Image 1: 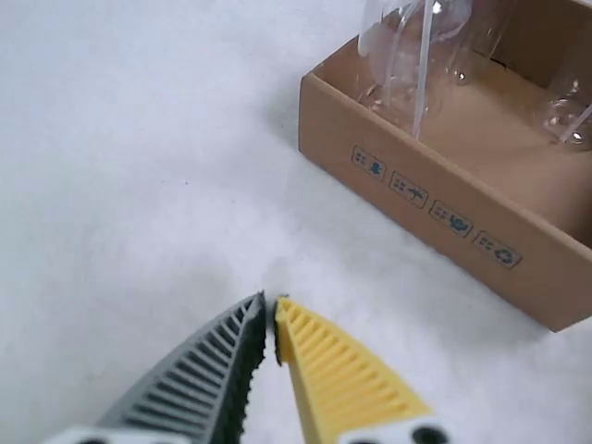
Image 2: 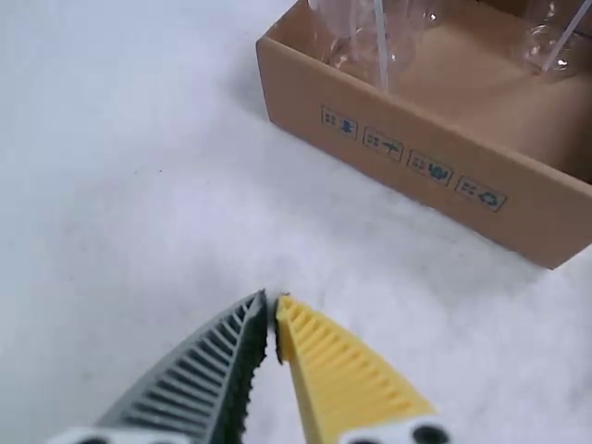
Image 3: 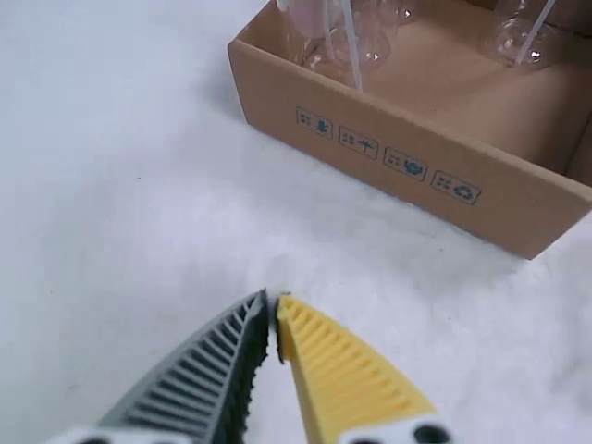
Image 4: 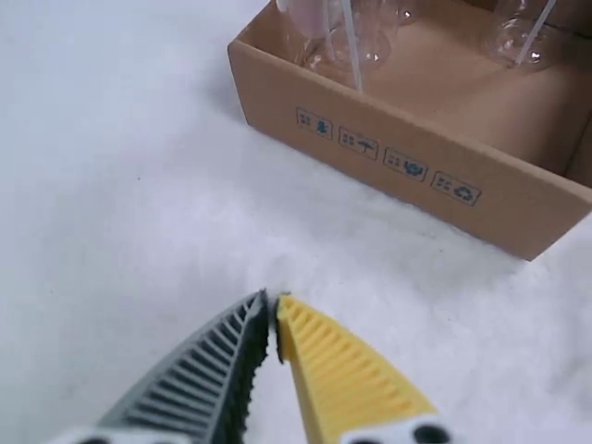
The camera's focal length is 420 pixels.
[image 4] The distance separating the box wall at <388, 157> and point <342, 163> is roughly 2.7 centimeters.
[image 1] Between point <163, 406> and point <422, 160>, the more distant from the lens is point <422, 160>.
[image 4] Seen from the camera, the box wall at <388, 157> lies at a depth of 16.9 centimeters.
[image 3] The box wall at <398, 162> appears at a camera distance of 16.9 centimeters.
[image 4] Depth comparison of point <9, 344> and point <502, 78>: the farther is point <502, 78>.
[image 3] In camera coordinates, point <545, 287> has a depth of 17.0 centimeters.
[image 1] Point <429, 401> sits 16.2 centimeters from the camera.
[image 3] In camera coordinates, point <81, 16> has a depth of 26.8 centimeters.
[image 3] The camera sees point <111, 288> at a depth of 17.9 centimeters.
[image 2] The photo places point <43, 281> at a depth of 18.0 centimeters.
